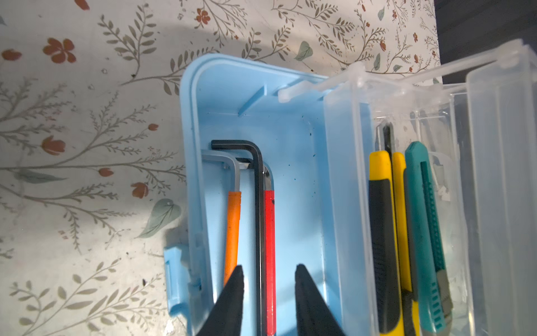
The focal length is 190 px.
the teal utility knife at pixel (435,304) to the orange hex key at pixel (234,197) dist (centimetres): 18.2
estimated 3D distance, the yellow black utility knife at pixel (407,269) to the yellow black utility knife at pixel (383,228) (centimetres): 3.5
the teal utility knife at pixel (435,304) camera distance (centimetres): 15.1
